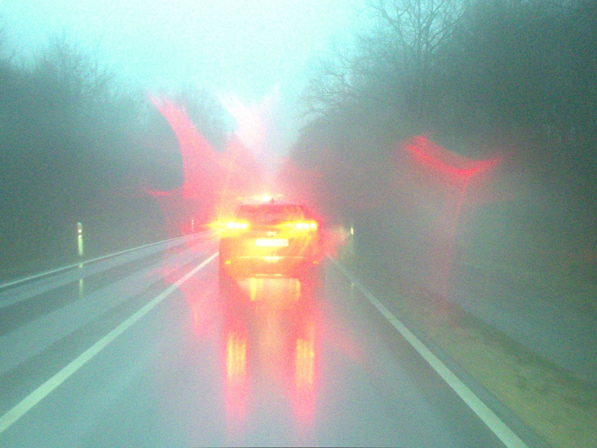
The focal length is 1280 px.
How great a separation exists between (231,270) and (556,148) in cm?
2616

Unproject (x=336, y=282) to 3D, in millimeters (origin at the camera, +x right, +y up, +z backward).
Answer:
(589, -899, -19941)

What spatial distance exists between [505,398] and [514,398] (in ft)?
0.40

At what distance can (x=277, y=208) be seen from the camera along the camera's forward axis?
66.2ft

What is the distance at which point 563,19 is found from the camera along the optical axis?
3312 cm

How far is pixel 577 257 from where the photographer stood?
37605 mm

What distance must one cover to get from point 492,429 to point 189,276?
11606 mm

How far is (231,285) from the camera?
784 inches

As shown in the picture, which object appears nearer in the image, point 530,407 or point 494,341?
point 530,407

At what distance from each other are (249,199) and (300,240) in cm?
103

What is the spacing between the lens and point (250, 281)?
19.9 metres

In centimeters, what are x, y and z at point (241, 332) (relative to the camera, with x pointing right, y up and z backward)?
(-88, -168, -1993)

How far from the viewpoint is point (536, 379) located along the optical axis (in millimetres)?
11227

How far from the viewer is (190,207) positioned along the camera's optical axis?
20.0 metres

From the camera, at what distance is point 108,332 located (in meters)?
13.6

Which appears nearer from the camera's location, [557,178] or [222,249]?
[222,249]

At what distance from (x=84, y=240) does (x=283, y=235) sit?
63.7 ft

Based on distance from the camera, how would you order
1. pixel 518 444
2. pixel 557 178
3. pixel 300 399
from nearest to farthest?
pixel 518 444 < pixel 300 399 < pixel 557 178

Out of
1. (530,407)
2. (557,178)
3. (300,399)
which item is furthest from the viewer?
(557,178)

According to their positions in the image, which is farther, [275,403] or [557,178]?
[557,178]

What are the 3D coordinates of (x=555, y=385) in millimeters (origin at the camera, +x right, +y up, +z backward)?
(2277, -1416, -11340)

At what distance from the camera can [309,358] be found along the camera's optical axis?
65.3 ft

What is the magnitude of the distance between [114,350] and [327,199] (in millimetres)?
7334
